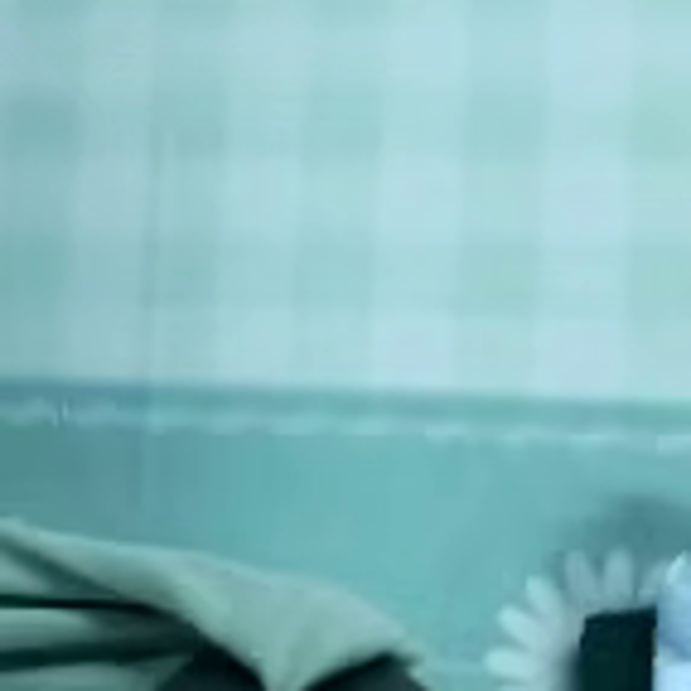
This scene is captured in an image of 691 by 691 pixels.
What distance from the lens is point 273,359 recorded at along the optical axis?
1.801 ft

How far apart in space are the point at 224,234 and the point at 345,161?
0.07 metres

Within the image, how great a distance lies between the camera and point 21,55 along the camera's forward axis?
1.890ft

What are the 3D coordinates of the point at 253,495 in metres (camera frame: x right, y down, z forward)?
(-0.045, 0.074, 0.539)

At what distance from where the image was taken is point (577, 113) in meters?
0.55

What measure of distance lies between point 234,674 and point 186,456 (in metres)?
0.40

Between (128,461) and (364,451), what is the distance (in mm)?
119

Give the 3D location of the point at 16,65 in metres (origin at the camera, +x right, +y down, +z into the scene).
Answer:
(-0.170, -0.145, 0.576)

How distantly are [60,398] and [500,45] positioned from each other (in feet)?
0.92

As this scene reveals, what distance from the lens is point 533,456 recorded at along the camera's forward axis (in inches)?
20.94

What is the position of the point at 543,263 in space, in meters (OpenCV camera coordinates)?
(0.095, -0.039, 0.544)

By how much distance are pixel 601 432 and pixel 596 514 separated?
3.9cm

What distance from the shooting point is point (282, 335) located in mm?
550

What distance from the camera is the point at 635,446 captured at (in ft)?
1.74

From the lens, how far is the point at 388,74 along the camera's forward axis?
22.10 inches

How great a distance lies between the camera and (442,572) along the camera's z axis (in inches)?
20.73

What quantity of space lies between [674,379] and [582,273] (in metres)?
0.07

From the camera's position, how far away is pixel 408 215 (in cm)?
55.2
